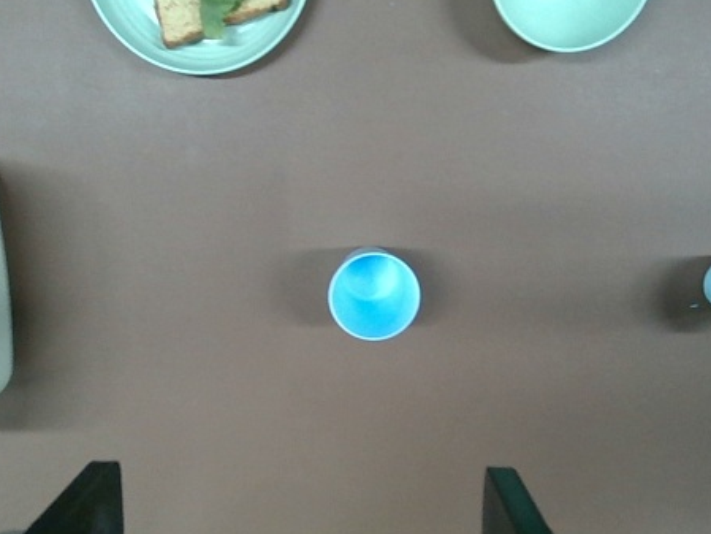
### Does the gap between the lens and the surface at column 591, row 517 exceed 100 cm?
no

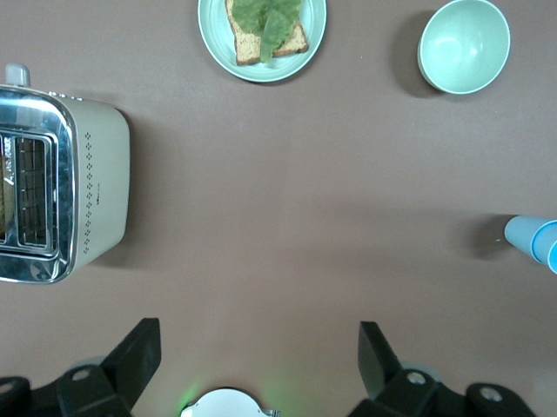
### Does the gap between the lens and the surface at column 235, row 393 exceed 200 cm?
no

